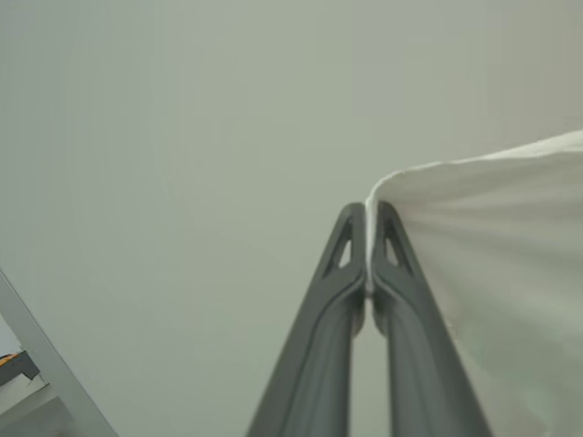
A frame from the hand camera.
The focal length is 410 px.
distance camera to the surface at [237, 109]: 358 mm
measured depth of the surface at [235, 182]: 371 mm
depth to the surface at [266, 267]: 386 mm
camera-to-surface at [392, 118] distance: 357 mm
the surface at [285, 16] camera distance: 342 mm
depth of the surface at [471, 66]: 340 mm
